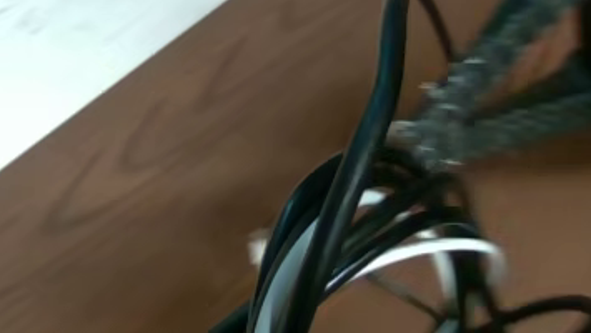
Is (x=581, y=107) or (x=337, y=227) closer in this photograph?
(x=337, y=227)

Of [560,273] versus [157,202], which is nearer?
[560,273]

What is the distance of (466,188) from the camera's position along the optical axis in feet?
1.52

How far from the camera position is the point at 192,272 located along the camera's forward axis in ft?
1.47

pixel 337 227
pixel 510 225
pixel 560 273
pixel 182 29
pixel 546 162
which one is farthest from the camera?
pixel 182 29

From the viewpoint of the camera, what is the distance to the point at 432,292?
1.365 ft

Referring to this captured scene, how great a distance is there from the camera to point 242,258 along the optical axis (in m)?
0.45

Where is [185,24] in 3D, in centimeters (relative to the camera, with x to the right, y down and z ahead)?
(-12.8, -16.4, 62.2)

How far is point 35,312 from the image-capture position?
1.452 feet

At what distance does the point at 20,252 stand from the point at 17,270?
0.060 feet

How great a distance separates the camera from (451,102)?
14.2cm

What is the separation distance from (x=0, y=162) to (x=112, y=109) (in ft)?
0.41

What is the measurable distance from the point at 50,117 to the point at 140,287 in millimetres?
227

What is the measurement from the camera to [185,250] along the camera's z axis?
46.1 centimetres

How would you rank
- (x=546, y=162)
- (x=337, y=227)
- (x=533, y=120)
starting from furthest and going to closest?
(x=546, y=162)
(x=533, y=120)
(x=337, y=227)

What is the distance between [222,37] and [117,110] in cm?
14.5

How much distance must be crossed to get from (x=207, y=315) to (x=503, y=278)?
9.07 inches

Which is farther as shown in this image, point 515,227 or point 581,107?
point 515,227

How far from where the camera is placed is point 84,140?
1.800 feet

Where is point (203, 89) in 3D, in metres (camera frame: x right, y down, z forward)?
(-0.098, -0.082, 0.570)

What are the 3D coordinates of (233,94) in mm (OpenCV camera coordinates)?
(-65, -75, 561)

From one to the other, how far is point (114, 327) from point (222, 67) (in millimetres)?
293

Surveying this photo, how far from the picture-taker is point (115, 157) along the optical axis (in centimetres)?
53.1
